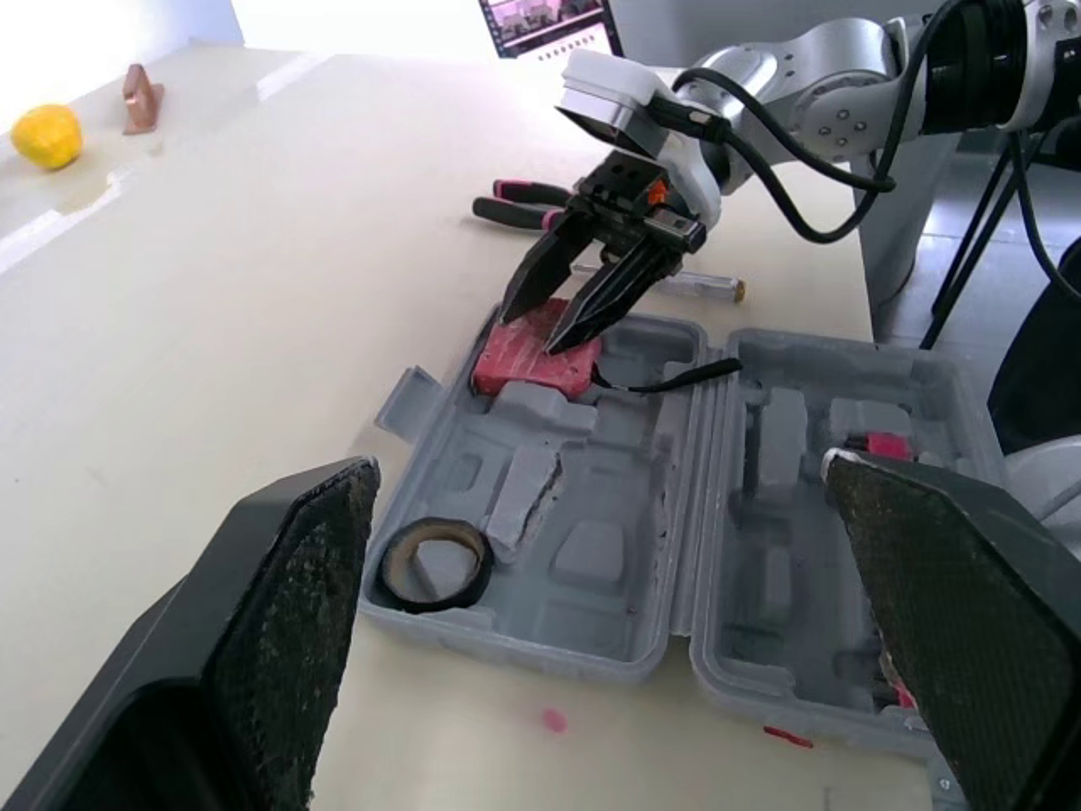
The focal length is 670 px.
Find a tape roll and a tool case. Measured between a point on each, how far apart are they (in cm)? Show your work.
Tape roll: at (399, 558), depth ≈ 25.4 cm
Tool case: at (681, 519), depth ≈ 25.2 cm
Difference across the image ≈ 10.8 cm
Depth difference = 25.4 - 25.2 = 0.2 cm
Total distance = √(difference across the image² + depth difference²) = √(10.8² + 0.2²) = 10.8 cm
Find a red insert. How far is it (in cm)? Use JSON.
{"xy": [512, 355], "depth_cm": 33.5}
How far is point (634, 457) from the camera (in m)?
0.29
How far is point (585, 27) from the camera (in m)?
0.98
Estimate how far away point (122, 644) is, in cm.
6.1
